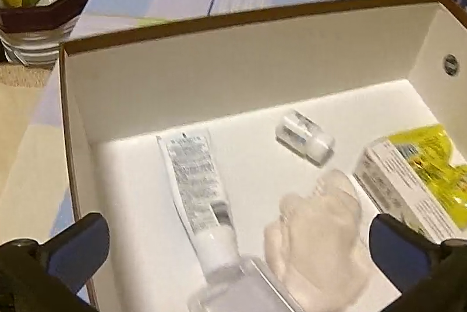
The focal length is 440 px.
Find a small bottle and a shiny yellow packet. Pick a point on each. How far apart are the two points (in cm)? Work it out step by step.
Small bottle: pixel (304, 138), depth ≈ 36.4 cm
Shiny yellow packet: pixel (454, 171), depth ≈ 35.7 cm
Offset in the image plane ≈ 14.3 cm
Depth offset = 36.4 − 35.7 = 0.7 cm
Distance = √(offset in the image plane² + depth offset²) = √(14.3² + 0.7²) = 14.3 cm
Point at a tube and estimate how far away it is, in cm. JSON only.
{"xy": [200, 185], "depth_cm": 33.6}
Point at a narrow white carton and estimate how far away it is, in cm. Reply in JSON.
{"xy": [404, 192], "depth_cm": 31.5}
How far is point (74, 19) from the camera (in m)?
0.947
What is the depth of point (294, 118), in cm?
37.4
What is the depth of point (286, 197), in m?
0.303
